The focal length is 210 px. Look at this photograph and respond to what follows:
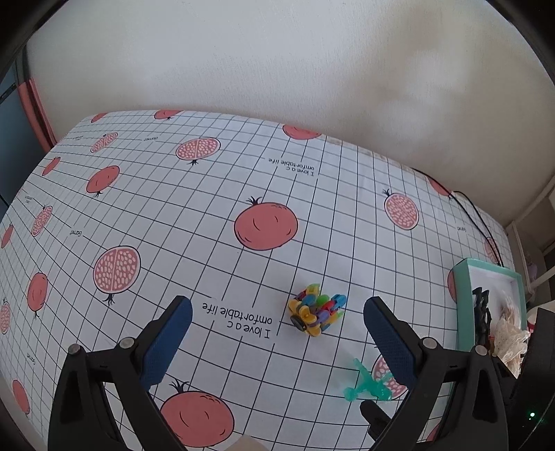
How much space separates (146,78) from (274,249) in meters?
0.512

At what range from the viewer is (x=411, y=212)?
27.2 cm

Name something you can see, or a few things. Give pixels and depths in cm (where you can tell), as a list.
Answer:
- black cable [479, 226]
- pomegranate-print tablecloth [208, 194]: 25.0 cm

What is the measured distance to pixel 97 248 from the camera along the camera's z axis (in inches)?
7.73

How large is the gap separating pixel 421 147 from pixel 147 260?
49.1 centimetres

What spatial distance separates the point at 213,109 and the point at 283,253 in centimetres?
36.4

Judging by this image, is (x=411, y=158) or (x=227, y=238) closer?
(x=227, y=238)

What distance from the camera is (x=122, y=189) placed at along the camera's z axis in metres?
0.246

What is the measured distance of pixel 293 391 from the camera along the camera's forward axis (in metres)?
0.150

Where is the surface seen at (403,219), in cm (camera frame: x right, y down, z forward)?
(17.8, -2.3, 26.2)

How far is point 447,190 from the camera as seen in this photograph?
1.040 feet

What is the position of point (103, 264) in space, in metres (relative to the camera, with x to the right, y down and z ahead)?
(-0.204, 0.033, 0.188)

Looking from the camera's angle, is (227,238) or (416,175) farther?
(416,175)

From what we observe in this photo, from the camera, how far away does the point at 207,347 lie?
0.163m

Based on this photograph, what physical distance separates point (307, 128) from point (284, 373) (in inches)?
15.61

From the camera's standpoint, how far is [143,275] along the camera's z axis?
18.9 centimetres

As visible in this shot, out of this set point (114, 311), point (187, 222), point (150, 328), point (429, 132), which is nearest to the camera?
point (150, 328)

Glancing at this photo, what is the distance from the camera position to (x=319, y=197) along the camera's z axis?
26.4 cm
